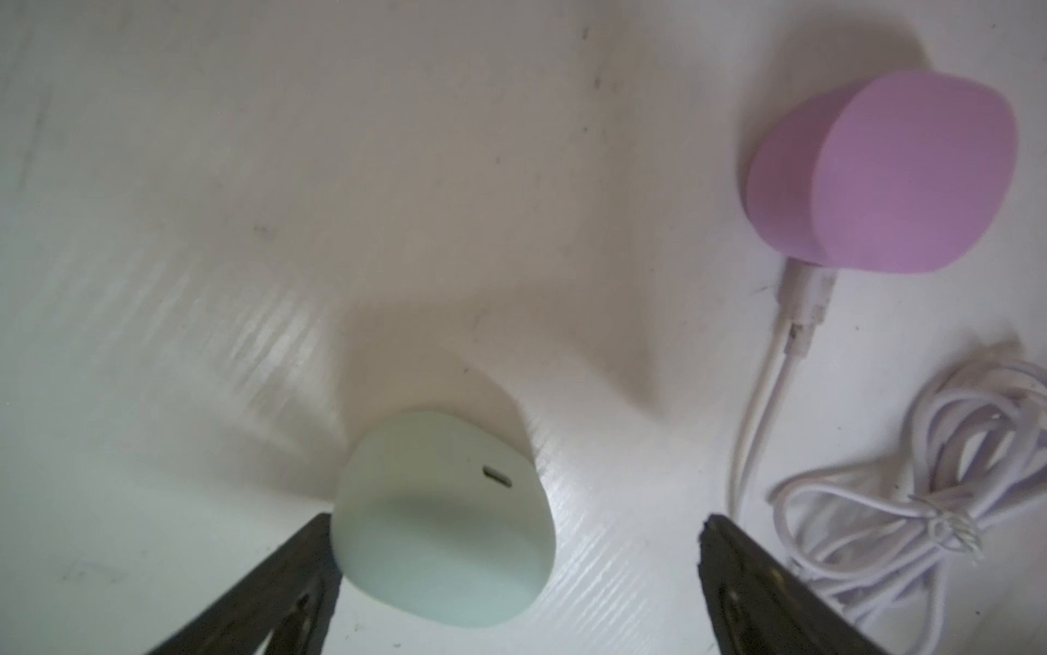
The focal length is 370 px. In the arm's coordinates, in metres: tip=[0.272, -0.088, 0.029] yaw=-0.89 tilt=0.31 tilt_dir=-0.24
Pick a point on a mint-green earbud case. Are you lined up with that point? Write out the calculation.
Mint-green earbud case: pixel (441, 522)
Where the gripper would land: (522, 533)
Error right in the picture ≈ -0.020 m
Error up in the picture ≈ 0.015 m
Picture right, in the arm's axes = (cos(yaw), sin(yaw)) = (cos(-0.89), sin(-0.89)) = (0.629, -0.777)
Picture up, in the arm's axes = (-sin(yaw), cos(yaw)) = (0.777, 0.629)
Move = error right × picture right + error up × picture up = -0.020 × (0.629, -0.777) + 0.015 × (0.777, 0.629) = (-0.001, 0.025) m
Goal = tip + move = (0.272, -0.088) + (-0.001, 0.025) = (0.271, -0.063) m
Distance to move = √((-0.001)² + 0.025²) = 0.025 m
Lined up (within 0.02 m)? 0.025 ≥ 0.02, so no
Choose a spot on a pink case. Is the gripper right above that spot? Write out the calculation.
Pink case: pixel (884, 174)
Where the gripper would land: (522, 533)
Error right in the picture ≈ 0.082 m
Error up in the picture ≈ 0.083 m
Picture right, in the arm's axes = (cos(yaw), sin(yaw)) = (cos(-0.89), sin(-0.89)) = (0.629, -0.777)
Picture up, in the arm's axes = (-sin(yaw), cos(yaw)) = (0.777, 0.629)
Move = error right × picture right + error up × picture up = 0.082 × (0.629, -0.777) + 0.083 × (0.777, 0.629) = (0.116, -0.012) m
Goal = tip + move = (0.272, -0.088) + (0.116, -0.012) = (0.388, -0.100) m
Distance to move = √(0.116² + (-0.012)²) = 0.117 m
Lined up (within 0.02 m)? 0.117 ≥ 0.02, so no
